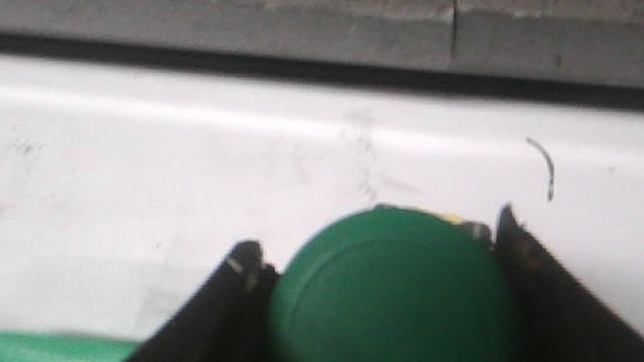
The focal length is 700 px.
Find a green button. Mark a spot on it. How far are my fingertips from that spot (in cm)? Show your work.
Where the fingertips would meet: pixel (389, 291), depth ≈ 11.7 cm
Green button: pixel (394, 321), depth ≈ 9.3 cm
Forward = object depth − fingertip depth = 9.3 − 11.7 = -2.4 cm
Right of the fingertips ≈ 0.0 cm
Down from the fingertips ≈ -0.2 cm
Total distance = √(forward² + right² + down²) = √((-2.4)² + 0.0² + (-0.2)²) = 2.4 cm
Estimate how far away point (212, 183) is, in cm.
29.6
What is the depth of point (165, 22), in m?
0.24
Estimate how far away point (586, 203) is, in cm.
28.1
